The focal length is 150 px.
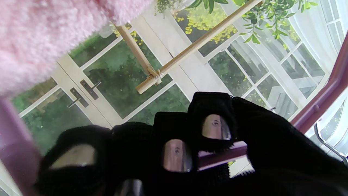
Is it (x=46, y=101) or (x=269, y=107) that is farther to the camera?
(x=269, y=107)

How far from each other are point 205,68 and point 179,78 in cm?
10.2

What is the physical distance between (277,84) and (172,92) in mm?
402

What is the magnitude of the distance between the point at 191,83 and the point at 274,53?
1.158 feet

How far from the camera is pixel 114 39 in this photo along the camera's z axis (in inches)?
18.65

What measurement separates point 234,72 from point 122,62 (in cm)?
39.2

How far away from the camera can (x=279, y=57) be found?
0.566 m

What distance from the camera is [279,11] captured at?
0.570m

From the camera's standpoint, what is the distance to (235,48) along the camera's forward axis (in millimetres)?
543

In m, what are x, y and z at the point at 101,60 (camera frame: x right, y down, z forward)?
(-0.215, -0.123, 0.474)

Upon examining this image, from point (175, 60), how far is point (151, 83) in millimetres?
62

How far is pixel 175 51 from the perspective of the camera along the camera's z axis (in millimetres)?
516

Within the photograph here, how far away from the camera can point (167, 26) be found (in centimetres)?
50.0

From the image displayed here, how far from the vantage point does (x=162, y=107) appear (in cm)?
50.0

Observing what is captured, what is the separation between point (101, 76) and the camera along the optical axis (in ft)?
1.569

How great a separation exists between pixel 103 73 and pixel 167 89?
0.703 feet

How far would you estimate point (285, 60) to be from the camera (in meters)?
0.567

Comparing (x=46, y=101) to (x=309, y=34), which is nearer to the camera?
(x=46, y=101)

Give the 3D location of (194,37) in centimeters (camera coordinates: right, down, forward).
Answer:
(9.0, -21.2, 51.5)

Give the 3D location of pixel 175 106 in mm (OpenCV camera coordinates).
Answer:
(24, 28, 504)

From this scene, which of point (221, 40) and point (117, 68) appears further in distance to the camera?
point (221, 40)
